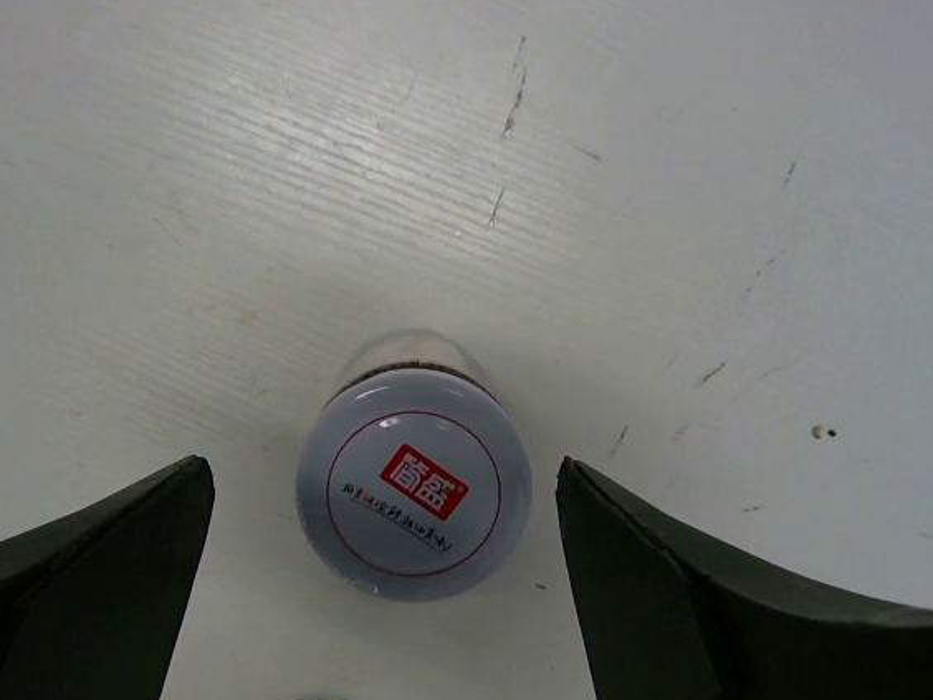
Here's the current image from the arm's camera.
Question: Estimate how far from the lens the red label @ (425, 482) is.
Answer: 164 mm.

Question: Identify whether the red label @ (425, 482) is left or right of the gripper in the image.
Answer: Right.

